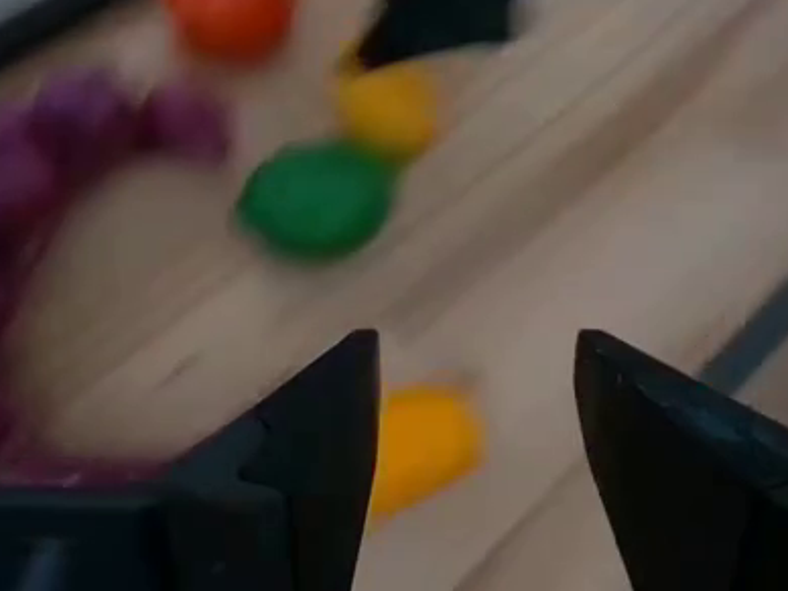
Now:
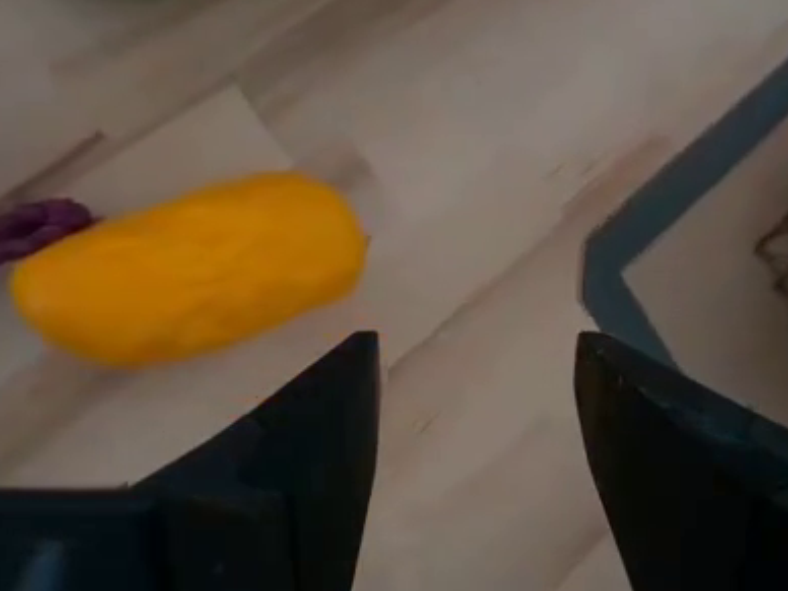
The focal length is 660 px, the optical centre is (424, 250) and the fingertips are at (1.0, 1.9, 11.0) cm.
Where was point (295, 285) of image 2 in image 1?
[434, 468]
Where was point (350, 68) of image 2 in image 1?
[463, 299]
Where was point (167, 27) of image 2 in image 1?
[336, 289]
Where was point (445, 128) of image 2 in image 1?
[540, 334]
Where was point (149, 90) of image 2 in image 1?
[320, 332]
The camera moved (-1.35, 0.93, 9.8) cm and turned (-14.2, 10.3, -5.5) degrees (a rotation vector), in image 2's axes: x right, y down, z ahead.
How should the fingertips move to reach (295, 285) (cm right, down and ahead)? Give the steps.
In image 1: (434, 468)
Lens distortion: small
Corrected for the turn = (434, 468) rotated by (14.2, -10.3, 5.5) degrees = (304, 293)
Shift in x = 304 - 295 = 9 px, too small to triangulate
Depth ~ 23.1 cm
Right of the camera = (x - centre x) * depth / focal length = (295 - 424) * 23.1 / 660 = -4.5 cm
Down from the camera = (y - centre y) * depth / focal length = (285 - 250) * 23.1 / 660 = 1.2 cm
From the fingertips = (right, down, depth) - fingertips = (-4.5, 1.2, 23.1) - (1.0, 1.9, 11.0) = (-5.5, -0.7, 12.1) cm
If I closed now, would that point be between the fingertips? no
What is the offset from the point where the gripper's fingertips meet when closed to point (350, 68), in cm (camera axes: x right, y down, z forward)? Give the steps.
In image 1: (463, 299)
Lens distortion: small
Corrected for the turn = (463, 299) rotated by (14.2, -10.3, 5.5) degrees = (346, 132)
Shift in y = 132 - 68 = 64 px
Pixels from centre = 132 - 250 = -118 px
Depth = (focal length * move down - pixels from centre * move ahead) / shift = (660 * 0.93 - (-118) * 9.8) / 64 = (613.8 - (-1156.4)) / 64 = 1770.2 / 64 = 27.7 cm
Right of the camera = (x - centre x) * depth / focal length = (350 - 424) * 27.7 / 660 = -3.1 cm
Down from the camera = (y - centre y) * depth / focal length = (68 - 250) * 27.7 / 660 = -7.6 cm
From the fingertips = (right, down, depth) - fingertips = (-3.1, -7.6, 27.7) - (1.0, 1.9, 11.0) = (-4.1, -9.5, 16.7) cm
If I closed now, would that point be between the fingertips? no
